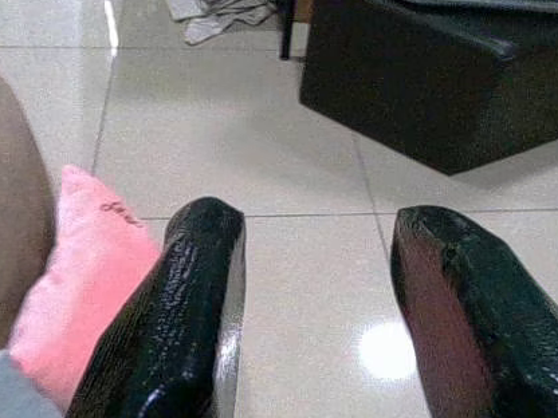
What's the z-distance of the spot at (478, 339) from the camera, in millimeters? 64 mm, roughly.
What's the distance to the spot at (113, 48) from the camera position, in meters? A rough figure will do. Roughly 1.23 m from the viewpoint.
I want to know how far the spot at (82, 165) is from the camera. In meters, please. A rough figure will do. Maybe 1.00 m.
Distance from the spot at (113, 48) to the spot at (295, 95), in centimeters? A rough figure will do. 44 cm
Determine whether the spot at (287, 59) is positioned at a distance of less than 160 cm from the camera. yes
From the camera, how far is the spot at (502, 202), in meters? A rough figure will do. 1.02 m, roughly.
